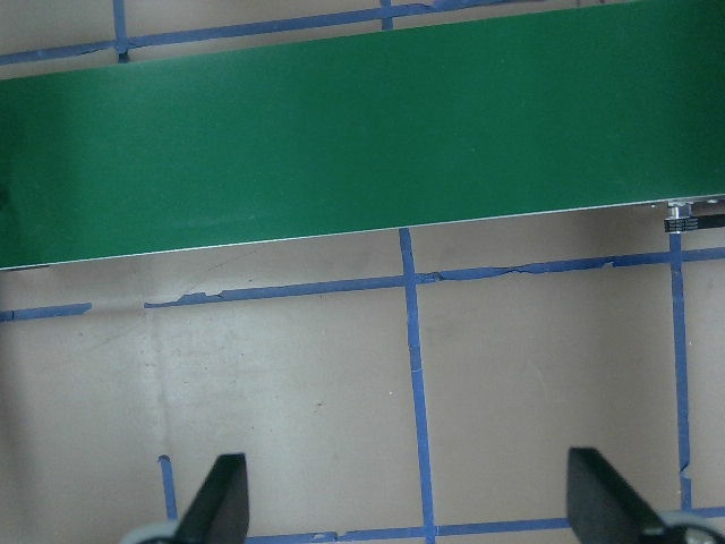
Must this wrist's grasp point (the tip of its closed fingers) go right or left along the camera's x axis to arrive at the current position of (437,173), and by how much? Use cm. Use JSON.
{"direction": "right", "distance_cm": 4.4}

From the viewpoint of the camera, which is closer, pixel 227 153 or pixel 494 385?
pixel 227 153

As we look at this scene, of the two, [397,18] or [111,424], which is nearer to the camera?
[397,18]

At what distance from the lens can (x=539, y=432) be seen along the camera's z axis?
48.5 centimetres

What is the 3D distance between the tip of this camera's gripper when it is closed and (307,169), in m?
0.290

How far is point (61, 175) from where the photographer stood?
419 mm

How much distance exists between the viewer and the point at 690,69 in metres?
0.390

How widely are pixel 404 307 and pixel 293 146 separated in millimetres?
175

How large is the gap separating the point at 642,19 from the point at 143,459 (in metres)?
0.569

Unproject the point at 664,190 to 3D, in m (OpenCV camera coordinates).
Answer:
(0.225, -0.061, 0.396)

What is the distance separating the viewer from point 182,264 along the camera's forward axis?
1.607 feet

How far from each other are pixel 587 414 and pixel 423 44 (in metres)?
0.352

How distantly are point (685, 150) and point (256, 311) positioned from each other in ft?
1.236

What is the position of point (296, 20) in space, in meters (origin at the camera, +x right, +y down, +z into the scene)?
(-0.061, -0.224, 0.470)

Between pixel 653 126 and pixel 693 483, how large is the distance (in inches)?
12.91

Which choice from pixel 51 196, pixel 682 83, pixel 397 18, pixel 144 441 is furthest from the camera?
pixel 144 441

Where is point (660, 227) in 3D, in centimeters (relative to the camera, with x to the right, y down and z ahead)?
(26.3, -4.0, 46.7)

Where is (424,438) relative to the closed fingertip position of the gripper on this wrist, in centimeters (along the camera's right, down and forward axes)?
(4.3, 9.7, 33.1)

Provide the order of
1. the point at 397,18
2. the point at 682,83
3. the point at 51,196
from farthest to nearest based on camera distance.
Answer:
the point at 397,18 > the point at 51,196 > the point at 682,83

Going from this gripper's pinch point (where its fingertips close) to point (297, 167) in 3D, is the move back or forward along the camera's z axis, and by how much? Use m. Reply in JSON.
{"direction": "forward", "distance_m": 0.249}

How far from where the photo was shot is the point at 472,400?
48.6 cm

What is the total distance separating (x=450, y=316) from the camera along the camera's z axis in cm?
48.2

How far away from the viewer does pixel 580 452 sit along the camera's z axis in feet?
0.454

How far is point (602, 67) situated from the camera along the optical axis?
0.393 m

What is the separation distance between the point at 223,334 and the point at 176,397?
0.076 meters

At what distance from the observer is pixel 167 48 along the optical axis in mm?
477
